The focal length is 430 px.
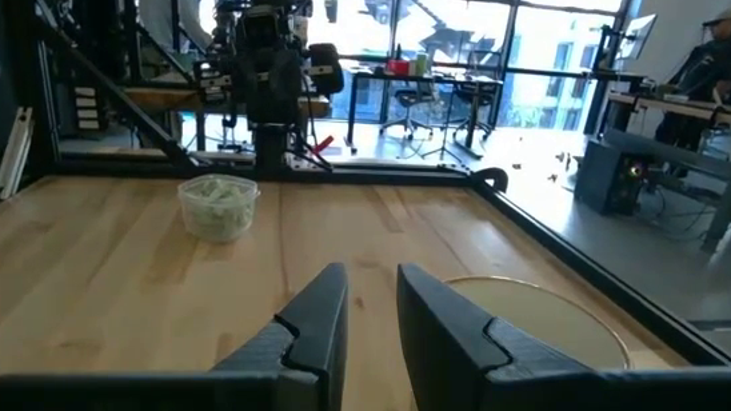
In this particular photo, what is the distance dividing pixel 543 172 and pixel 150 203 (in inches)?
145.12

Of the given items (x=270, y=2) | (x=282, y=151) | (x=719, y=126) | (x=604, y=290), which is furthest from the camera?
(x=719, y=126)

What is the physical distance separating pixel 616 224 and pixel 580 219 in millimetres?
235

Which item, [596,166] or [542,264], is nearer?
[542,264]

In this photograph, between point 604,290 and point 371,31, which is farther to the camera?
point 371,31

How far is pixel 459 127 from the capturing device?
13.773ft

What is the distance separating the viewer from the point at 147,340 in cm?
33.6

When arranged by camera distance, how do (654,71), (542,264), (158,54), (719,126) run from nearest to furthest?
(542,264) → (158,54) → (719,126) → (654,71)

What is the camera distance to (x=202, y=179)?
52.6 centimetres

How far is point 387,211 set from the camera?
659 millimetres

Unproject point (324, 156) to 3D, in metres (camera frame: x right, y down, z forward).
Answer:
(-0.081, -0.095, 0.847)

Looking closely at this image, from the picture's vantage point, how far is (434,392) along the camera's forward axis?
8.2 centimetres

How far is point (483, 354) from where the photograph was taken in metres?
0.07

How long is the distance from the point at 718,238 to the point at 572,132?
2.02 metres

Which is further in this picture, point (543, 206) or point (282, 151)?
point (543, 206)

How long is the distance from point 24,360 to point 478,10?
4486 mm

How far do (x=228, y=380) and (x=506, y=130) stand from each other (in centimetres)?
479.9

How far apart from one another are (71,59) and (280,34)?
1.152 feet

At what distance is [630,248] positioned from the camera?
2.66 meters

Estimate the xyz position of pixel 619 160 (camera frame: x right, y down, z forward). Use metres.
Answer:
(1.754, -0.309, 3.100)

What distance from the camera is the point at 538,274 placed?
1.699 feet

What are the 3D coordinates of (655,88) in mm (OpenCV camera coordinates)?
(2138, -862, 3325)

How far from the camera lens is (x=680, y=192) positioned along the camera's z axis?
9.971 feet
